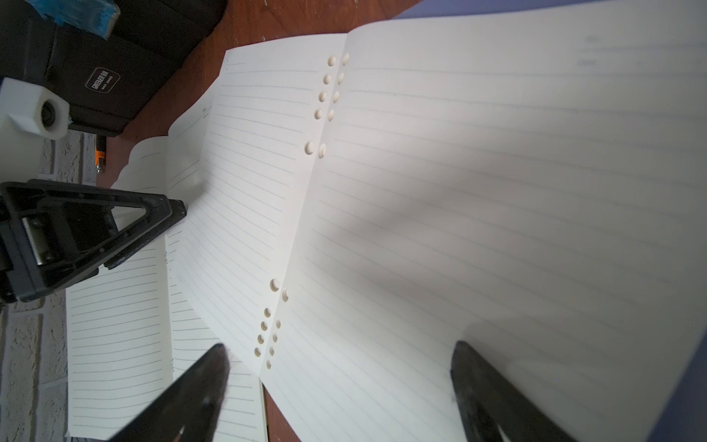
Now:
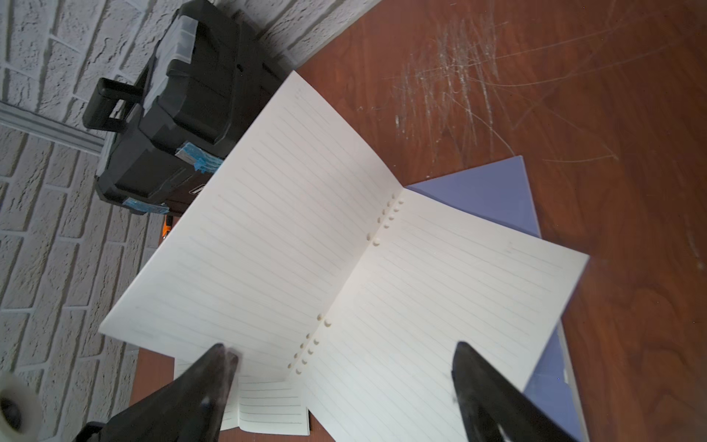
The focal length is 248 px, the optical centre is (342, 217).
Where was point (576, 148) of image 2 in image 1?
out of view
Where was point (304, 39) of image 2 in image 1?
out of view
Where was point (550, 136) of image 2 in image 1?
out of view
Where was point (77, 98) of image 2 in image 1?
out of view
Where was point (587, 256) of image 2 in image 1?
out of view
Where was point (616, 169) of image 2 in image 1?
out of view
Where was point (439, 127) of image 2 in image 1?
out of view
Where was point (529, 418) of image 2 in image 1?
on the gripper
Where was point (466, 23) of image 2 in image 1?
out of view
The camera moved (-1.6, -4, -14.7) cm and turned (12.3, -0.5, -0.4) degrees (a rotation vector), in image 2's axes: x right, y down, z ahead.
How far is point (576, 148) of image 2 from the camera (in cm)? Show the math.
Same point in image 1: out of view, so can't triangulate
Depth ~ 19.2 cm
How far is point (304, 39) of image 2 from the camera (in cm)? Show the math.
Same point in image 1: out of view, so can't triangulate
Depth ~ 44.9 cm
